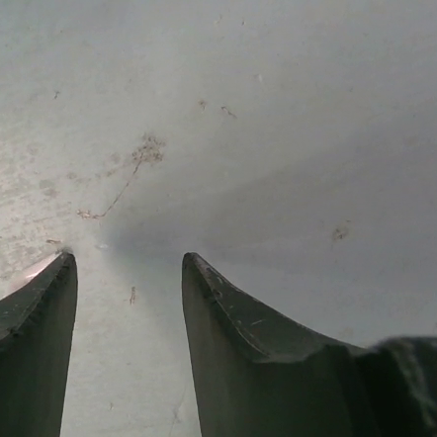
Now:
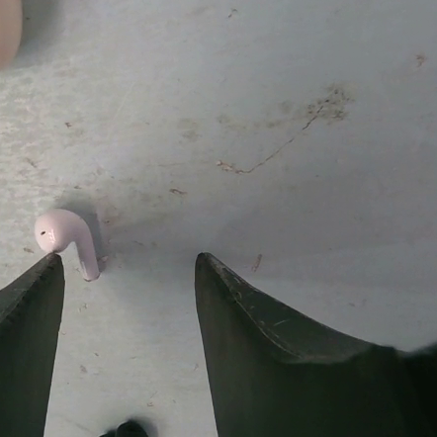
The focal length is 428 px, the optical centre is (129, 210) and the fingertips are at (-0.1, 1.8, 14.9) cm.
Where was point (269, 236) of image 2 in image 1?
[135, 269]
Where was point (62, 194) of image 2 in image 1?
out of view
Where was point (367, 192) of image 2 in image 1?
[201, 216]
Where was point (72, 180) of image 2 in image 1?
out of view
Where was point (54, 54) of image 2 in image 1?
out of view
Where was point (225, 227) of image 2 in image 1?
[98, 267]
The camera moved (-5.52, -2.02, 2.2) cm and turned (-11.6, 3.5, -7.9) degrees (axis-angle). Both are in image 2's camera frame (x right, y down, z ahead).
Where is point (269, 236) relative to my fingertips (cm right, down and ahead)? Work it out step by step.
Same point in image 1: (135, 269)
Lens distortion: small
With the camera's turn undone = (135, 269) rotated by (11.6, -3.5, 7.9) degrees = (107, 181)
Disparity in x = 107 - 269 = -162 px
Pixels from centre = 107 - 129 = -22 px
Depth = (focal length * move right - pixels from centre * move ahead) / disparity = (428 * (-5.52) - (-22) * 2.2) / (-162) = (-2362.56 - (-48.4)) / (-162) = -2314.16 / (-162) = 14.3 cm
Right of the camera = (x - centre x) * depth / focal length = (269 - 129) * 14.3 / 428 = 4.7 cm
Down from the camera = (y - centre y) * depth / focal length = (236 - 210) * 14.3 / 428 = 0.9 cm
Offset = (right, down, depth) - fingertips = (4.7, 0.9, 14.3) - (-0.1, 1.8, 14.9) = (4.8, -0.9, -0.6) cm
If I closed now, would that point be between the fingertips? maybe
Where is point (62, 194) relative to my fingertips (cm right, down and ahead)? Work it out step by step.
Same point in image 1: out of view, so can't triangulate
Estimated depth ≈ 15.1 cm
Right of the camera = (x - centre x) * depth / focal length = (62 - 129) * 15.1 / 428 = -2.4 cm
Down from the camera = (y - centre y) * depth / focal length = (194 - 210) * 15.1 / 428 = -0.6 cm
Offset = (right, down, depth) - fingertips = (-2.4, -0.6, 15.1) - (-0.1, 1.8, 14.9) = (-2.3, -2.4, 0.2) cm
If I closed now, would that point be between the fingertips? no
